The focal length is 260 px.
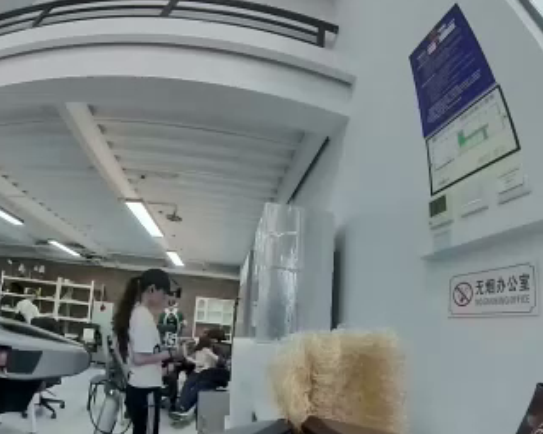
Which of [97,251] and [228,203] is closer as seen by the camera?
[228,203]

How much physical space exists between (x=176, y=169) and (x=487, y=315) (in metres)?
2.95

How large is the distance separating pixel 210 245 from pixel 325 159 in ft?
9.61

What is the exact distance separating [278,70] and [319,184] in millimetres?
850

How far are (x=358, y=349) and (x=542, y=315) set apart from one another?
1.831ft

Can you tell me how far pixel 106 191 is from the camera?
3.21m

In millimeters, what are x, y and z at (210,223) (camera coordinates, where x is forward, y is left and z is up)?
(4023, 947, -88)

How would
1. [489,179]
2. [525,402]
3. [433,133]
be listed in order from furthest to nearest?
[433,133] → [489,179] → [525,402]

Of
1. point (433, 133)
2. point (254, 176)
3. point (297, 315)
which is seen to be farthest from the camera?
point (254, 176)

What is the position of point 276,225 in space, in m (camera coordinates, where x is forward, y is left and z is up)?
(1.263, -0.024, -0.040)

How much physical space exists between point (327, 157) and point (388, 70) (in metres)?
0.81

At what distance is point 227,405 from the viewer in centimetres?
130.1

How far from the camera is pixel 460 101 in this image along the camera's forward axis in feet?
2.14

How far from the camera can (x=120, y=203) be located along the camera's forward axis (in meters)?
3.50

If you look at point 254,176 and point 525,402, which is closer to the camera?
point 525,402

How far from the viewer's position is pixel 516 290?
40.1 cm

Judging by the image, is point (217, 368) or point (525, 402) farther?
point (217, 368)

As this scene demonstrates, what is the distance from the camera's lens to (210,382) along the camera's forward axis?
2.98 m

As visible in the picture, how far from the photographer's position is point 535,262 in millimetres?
376

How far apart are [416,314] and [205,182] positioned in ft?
9.03

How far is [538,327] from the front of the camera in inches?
12.62

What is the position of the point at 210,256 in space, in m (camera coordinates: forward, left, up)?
(4.451, 1.078, -0.654)

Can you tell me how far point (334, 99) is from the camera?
5.420 feet
